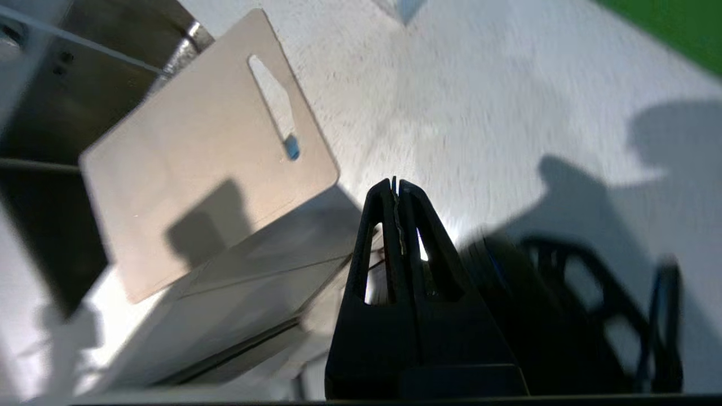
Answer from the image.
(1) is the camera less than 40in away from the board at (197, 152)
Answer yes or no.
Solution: Yes.
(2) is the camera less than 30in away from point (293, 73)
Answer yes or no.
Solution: Yes.
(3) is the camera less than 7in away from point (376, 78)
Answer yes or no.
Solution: No.
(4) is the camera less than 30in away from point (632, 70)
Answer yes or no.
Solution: Yes.
